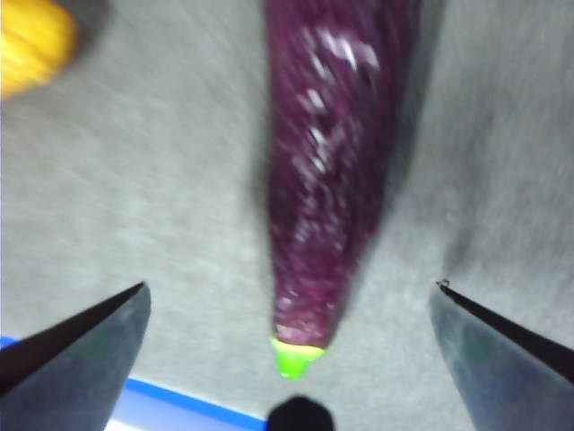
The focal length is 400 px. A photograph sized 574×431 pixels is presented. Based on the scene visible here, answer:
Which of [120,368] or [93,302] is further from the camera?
[93,302]

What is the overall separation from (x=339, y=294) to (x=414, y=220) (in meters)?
0.040

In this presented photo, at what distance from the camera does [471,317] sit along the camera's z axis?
0.109 metres

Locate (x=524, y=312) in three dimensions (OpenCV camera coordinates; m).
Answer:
(0.082, 0.035, 0.146)

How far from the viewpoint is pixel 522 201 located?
0.137 metres

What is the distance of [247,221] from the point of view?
168 mm

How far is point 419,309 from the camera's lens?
15.6 centimetres

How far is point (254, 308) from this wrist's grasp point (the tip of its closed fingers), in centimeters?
5.0

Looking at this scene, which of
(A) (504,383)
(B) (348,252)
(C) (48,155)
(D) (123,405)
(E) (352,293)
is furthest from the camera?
(D) (123,405)

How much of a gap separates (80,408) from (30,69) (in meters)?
0.119

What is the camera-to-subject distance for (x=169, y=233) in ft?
0.590

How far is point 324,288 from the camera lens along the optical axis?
134 mm

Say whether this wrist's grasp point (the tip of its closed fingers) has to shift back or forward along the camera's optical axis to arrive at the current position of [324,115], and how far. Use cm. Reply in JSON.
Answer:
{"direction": "back", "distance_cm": 2.0}

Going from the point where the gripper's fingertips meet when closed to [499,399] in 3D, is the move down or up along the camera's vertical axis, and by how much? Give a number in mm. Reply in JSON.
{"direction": "down", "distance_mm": 19}

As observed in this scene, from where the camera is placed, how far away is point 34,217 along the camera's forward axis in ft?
0.652

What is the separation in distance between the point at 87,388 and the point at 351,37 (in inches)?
4.26

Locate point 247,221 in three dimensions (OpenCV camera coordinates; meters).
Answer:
(-0.019, 0.003, 0.168)

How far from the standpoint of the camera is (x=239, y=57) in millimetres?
152

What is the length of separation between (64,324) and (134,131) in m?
0.097

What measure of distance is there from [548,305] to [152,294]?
0.536 feet

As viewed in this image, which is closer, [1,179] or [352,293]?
[352,293]

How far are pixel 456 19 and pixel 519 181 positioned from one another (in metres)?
0.057

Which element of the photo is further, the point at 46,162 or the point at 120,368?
the point at 46,162

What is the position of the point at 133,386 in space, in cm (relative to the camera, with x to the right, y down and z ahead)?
(-8.3, 8.9, 20.9)

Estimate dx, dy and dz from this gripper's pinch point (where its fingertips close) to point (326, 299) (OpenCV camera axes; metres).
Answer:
(0.011, 0.003, 0.001)

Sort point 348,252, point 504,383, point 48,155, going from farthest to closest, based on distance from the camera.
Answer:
point 48,155, point 348,252, point 504,383

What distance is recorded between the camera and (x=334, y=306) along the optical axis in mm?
140
